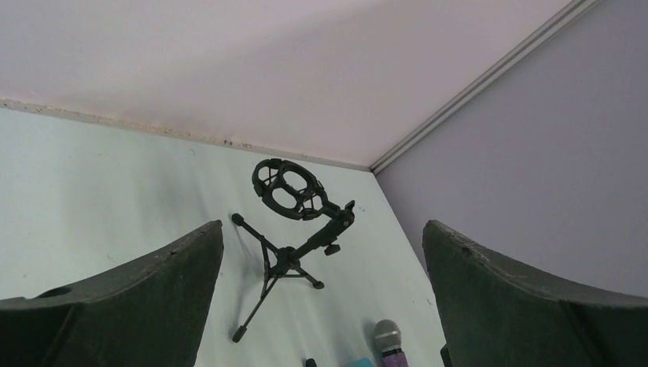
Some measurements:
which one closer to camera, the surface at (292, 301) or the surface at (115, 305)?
the surface at (115, 305)
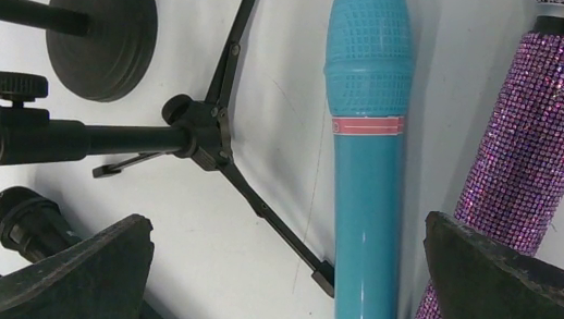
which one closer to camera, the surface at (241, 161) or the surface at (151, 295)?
the surface at (241, 161)
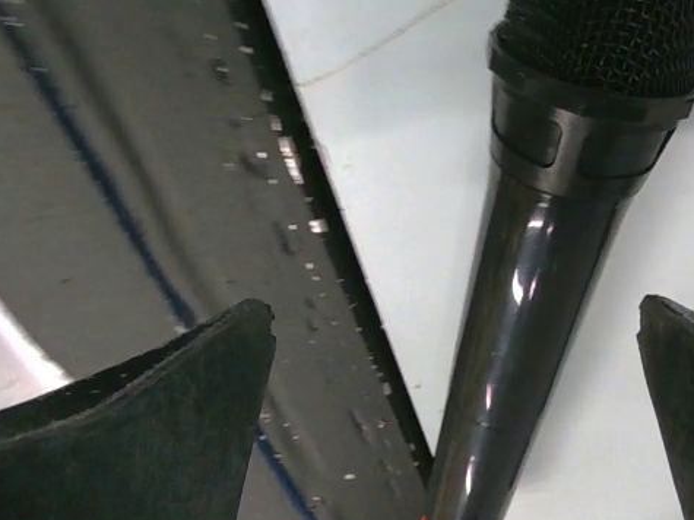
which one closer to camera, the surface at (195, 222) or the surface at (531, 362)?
the surface at (531, 362)
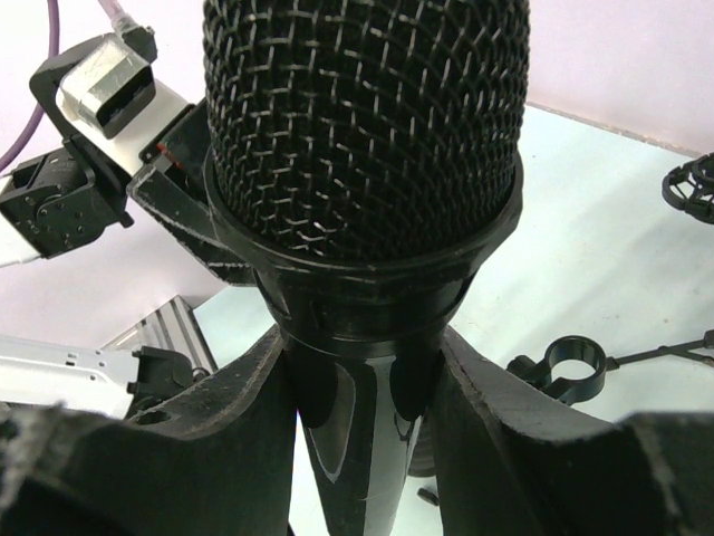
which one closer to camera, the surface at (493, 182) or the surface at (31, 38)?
the surface at (493, 182)
